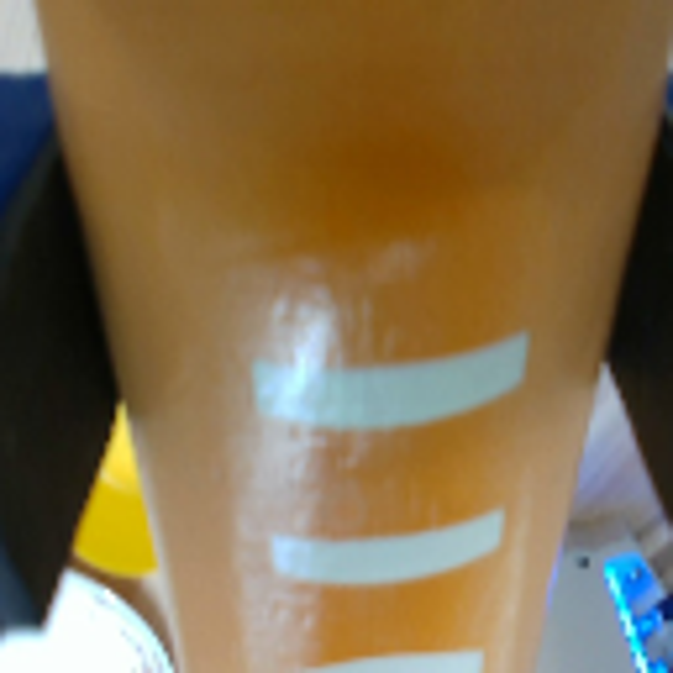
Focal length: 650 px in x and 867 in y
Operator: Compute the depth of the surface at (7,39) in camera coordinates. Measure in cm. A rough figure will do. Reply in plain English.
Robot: That's 35cm.
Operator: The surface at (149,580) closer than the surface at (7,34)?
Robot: No.
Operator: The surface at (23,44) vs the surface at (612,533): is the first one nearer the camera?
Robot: Yes.
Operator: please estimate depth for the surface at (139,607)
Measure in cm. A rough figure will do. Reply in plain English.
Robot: It's 55cm away.
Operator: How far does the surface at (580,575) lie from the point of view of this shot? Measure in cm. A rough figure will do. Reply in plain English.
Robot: Somewhere near 54cm.
